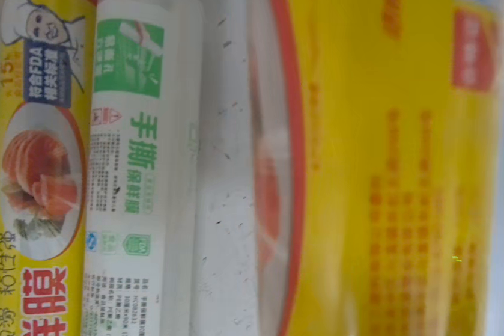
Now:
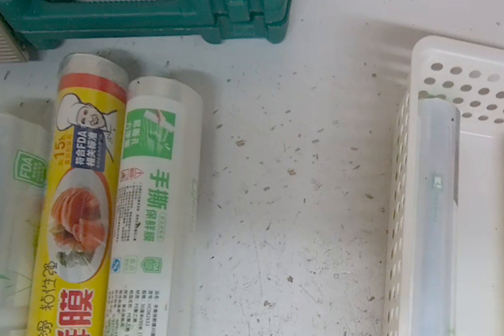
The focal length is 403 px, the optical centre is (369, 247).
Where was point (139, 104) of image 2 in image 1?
[112, 12]
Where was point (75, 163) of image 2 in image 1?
[30, 95]
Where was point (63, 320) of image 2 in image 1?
[29, 307]
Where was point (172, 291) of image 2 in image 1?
[164, 277]
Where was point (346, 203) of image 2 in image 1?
hidden
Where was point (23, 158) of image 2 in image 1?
out of view
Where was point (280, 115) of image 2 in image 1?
hidden
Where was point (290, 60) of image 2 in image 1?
out of view
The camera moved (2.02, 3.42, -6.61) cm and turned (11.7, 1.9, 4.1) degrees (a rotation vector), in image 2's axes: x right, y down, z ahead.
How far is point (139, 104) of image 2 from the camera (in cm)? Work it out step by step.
Same point in image 1: (112, 12)
Lens distortion: small, but non-square pixels can throw off triangulation
Estimated depth: about 26.2 cm
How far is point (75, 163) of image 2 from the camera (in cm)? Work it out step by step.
Same point in image 1: (30, 95)
Lens distortion: small, but non-square pixels can throw off triangulation
Estimated depth: about 25.4 cm
